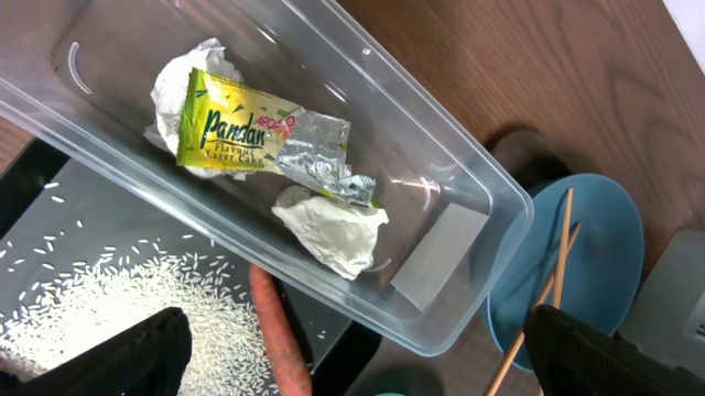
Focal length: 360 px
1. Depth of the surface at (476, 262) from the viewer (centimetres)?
26.5
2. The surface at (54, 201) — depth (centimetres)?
23.4
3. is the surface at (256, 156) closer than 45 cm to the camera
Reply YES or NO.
YES
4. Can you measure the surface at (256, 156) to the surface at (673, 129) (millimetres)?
508
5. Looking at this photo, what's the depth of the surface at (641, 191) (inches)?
17.3
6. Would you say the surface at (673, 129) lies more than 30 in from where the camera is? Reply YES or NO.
NO
